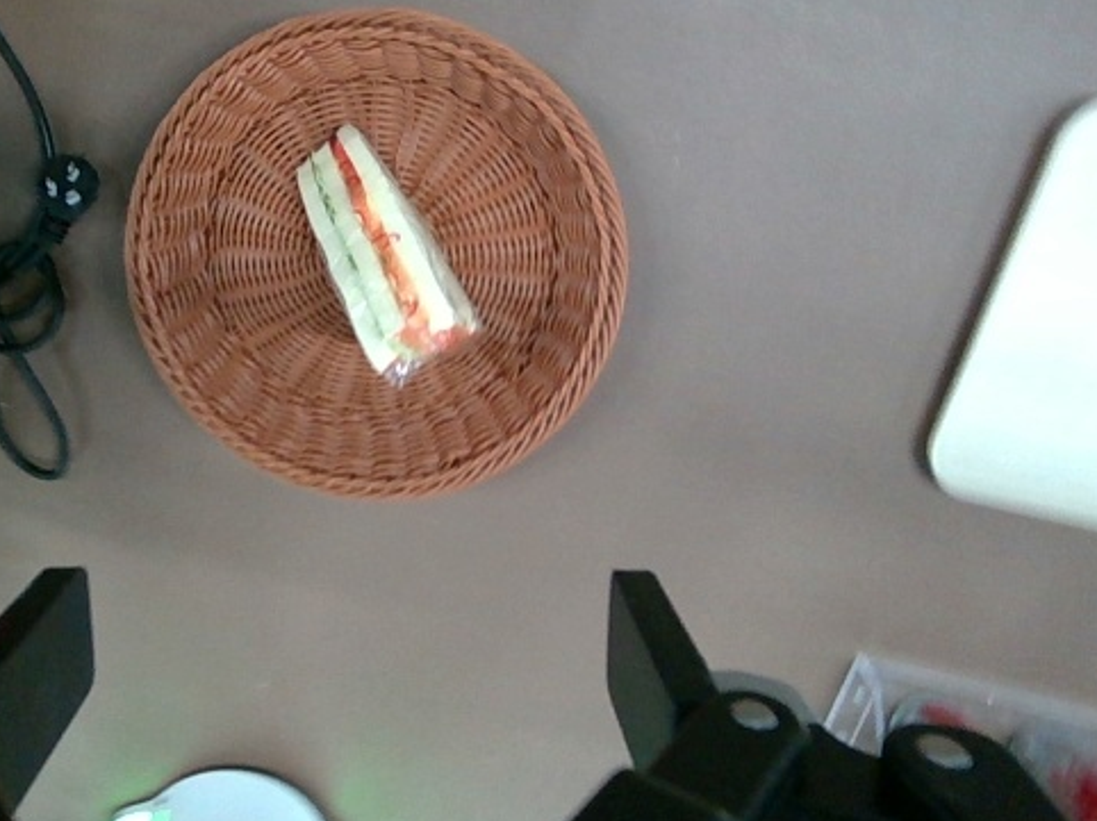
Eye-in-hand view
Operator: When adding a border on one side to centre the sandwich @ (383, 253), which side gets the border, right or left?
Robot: left
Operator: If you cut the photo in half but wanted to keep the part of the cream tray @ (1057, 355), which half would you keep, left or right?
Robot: right
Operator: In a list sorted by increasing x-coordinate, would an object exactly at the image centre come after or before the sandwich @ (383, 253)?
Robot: after
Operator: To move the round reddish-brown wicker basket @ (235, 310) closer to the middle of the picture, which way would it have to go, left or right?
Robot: right
